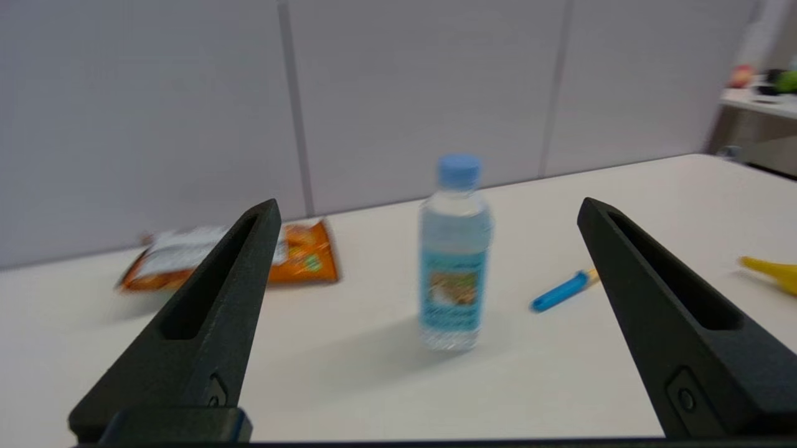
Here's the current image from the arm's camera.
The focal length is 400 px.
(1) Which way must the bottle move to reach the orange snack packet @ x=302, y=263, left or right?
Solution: left
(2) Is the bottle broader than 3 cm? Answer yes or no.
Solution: yes
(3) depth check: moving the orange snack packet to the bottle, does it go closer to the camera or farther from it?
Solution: closer
